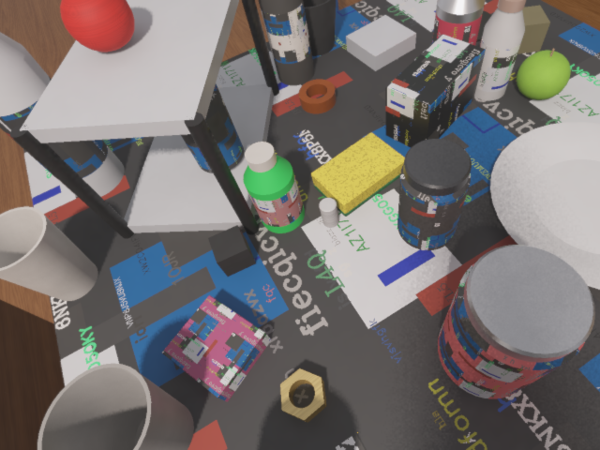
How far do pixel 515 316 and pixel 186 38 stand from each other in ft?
1.30

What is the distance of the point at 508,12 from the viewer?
44.2 centimetres

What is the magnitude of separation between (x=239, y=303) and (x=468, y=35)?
47.3cm

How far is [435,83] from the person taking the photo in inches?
17.91

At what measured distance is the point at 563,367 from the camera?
0.34m

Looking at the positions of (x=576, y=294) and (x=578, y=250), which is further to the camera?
(x=578, y=250)

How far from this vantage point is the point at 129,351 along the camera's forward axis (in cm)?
43.4

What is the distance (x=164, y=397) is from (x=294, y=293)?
0.16 metres

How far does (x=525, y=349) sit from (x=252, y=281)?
11.56 inches

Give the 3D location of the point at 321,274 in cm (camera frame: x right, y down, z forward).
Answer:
(2.5, 5.6, 44.1)

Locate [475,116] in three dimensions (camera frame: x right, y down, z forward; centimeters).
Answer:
(24.5, -15.0, 52.5)

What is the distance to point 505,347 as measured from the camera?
23.4 cm

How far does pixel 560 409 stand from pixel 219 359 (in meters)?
0.31

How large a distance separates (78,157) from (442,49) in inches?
18.85

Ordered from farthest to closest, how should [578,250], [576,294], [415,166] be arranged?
1. [578,250]
2. [415,166]
3. [576,294]

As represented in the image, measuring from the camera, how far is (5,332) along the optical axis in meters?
0.82

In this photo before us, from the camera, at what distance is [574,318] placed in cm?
23.3

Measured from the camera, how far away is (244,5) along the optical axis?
50.4cm

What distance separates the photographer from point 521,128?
500 millimetres

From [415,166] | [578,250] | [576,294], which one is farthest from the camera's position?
[578,250]

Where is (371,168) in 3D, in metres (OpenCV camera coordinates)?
(0.089, -0.069, 0.474)
